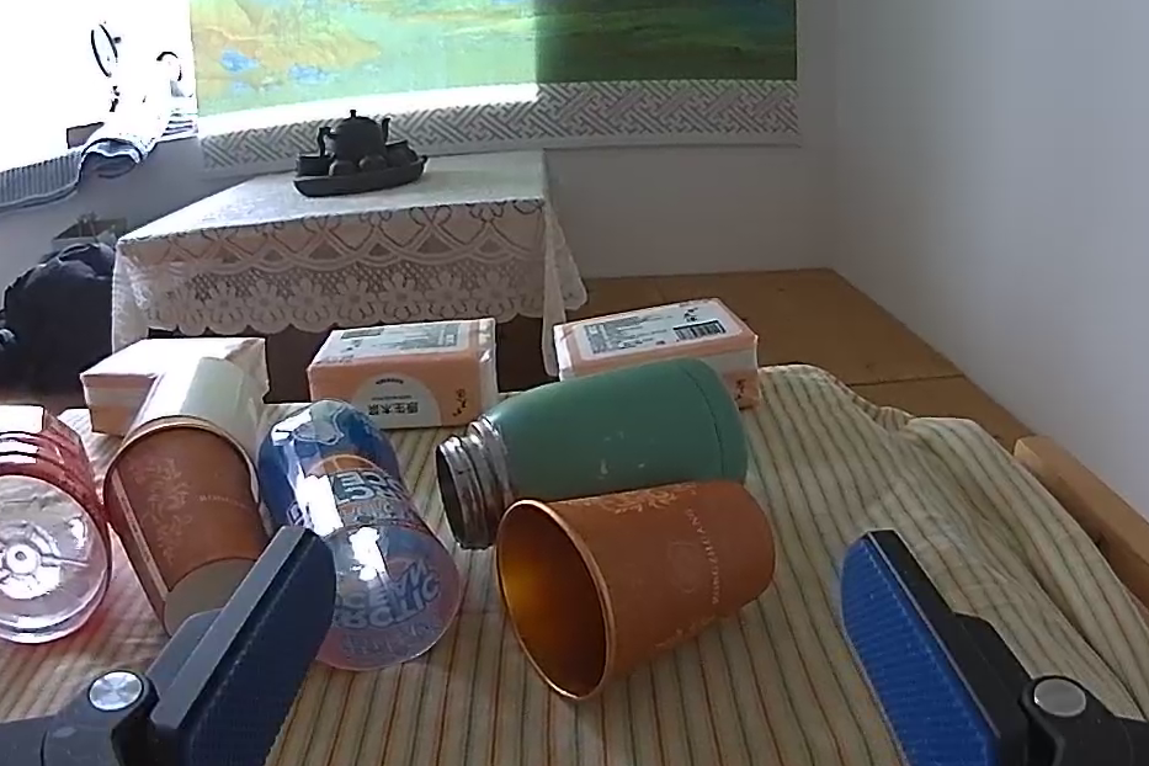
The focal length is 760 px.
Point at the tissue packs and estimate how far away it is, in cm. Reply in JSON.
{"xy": [410, 368], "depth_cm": 43.8}
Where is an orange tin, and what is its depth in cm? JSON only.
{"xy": [680, 574], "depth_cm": 23.9}
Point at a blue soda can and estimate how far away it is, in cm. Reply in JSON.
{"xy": [370, 547], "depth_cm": 24.5}
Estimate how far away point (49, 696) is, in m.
0.220
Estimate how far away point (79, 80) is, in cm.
212.2
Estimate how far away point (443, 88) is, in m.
1.681
